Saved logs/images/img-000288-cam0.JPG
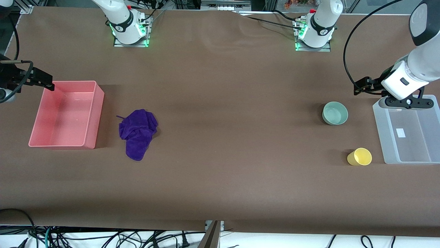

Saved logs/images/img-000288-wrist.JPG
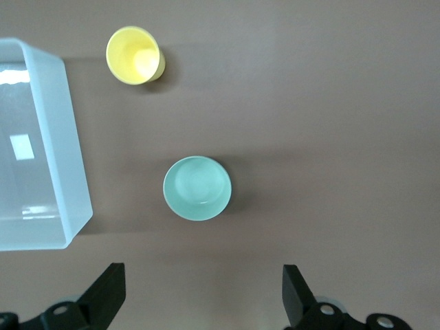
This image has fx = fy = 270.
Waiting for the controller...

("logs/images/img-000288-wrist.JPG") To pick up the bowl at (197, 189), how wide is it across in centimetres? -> 12.6 cm.
